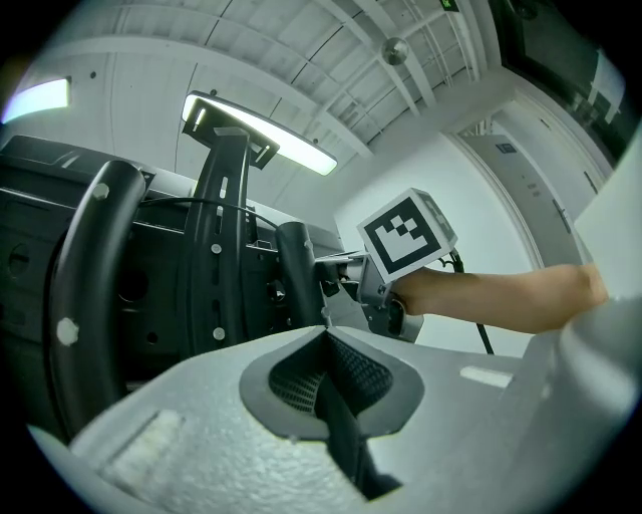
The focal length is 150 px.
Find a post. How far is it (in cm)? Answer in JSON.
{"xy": [298, 271], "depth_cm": 18.3}
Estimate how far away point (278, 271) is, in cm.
20.9
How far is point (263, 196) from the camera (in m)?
1.792
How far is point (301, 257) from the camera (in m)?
0.190
